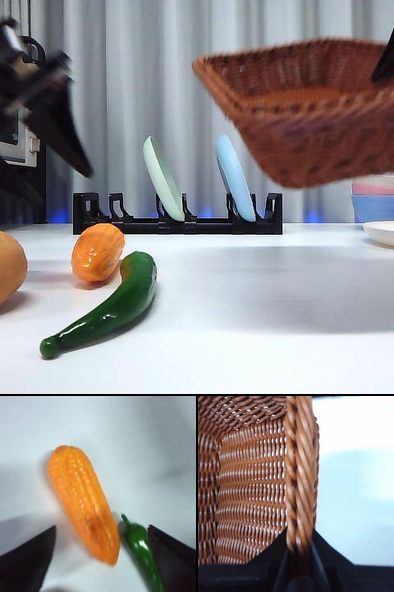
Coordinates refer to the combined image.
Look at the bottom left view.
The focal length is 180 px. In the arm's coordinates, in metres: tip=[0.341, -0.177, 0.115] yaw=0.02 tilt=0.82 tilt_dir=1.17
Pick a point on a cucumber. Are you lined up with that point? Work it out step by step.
Cucumber: pixel (141, 553)
Where the gripper would land if it went straight down: (69, 544)
Gap right in the image: about 0.074 m
Gap up in the image: about -0.009 m
Image right, in the arm's axes = (cos(yaw), sin(yaw)) = (cos(0.02), sin(0.02)) = (1.000, 0.020)
Image up, in the arm's axes = (-sin(yaw), cos(yaw)) = (-0.020, 1.000)
Move = gap right * image right + gap up * image up = 0.074 * (1.000, 0.020) + (-0.009) * (-0.020, 1.000) = (0.074, -0.008) m
Goal = tip + move = (0.341, -0.177) + (0.074, -0.008) = (0.415, -0.185) m
Length of the move = sqrt(0.074^2 + (-0.008)^2) = 0.074 m
Lined up (within 0.02 m)? 0.074 >= 0.02, so no
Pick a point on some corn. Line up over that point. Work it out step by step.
Corn: pixel (82, 518)
Where the gripper would land if it went straight down: (69, 544)
Gap right in the image: about 0.002 m
Gap up in the image: about 0.022 m
Image right, in the arm's axes = (cos(yaw), sin(yaw)) = (cos(0.02), sin(0.02)) = (1.000, 0.020)
Image up, in the arm's axes = (-sin(yaw), cos(yaw)) = (-0.020, 1.000)
Move = gap right * image right + gap up * image up = 0.002 * (1.000, 0.020) + 0.022 * (-0.020, 1.000) = (0.002, 0.022) m
Goal = tip + move = (0.341, -0.177) + (0.002, 0.022) = (0.343, -0.155) m
Length of the move = sqrt(0.002^2 + 0.022^2) = 0.022 m
Lined up before moving (within 0.02 m)? 0.022 >= 0.02, so no
